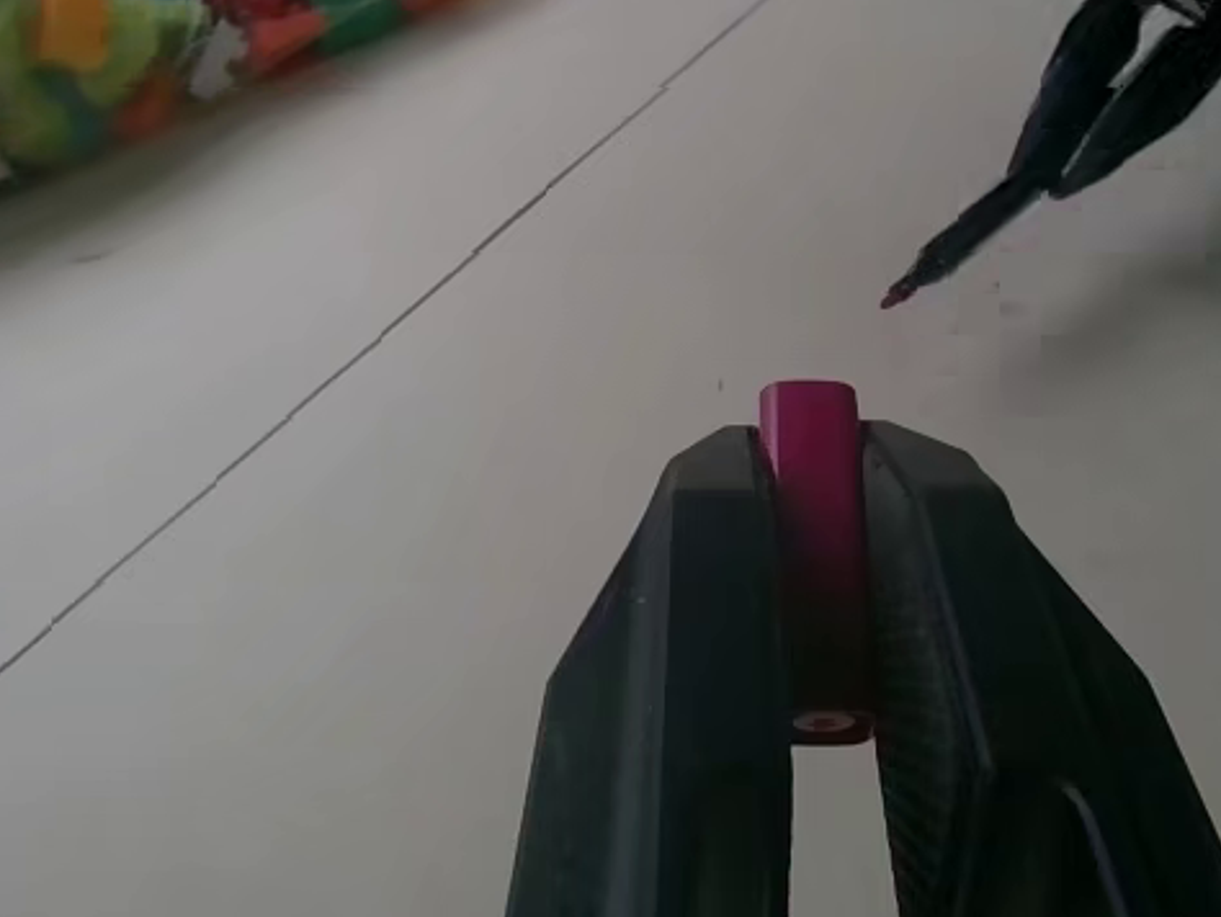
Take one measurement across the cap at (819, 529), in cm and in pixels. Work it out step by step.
Real size ≈ 3.1 cm
Edges: (803, 382), (843, 740)
Size in the image = √((843 − 803)² + (740 − 382)²) = 360 px
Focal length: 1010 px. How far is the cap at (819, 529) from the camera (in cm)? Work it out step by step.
Depth = focal length × real size / size in the image = 1010 × 3.1 / 360 = 8.7 cm
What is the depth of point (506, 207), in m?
0.331
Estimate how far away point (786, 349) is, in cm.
26.0
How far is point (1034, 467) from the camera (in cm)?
22.4
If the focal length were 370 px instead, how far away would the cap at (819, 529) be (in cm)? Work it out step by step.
Depth = focal length × real size / size in the image = 370 × 3.1 / 360 = 3.2 cm
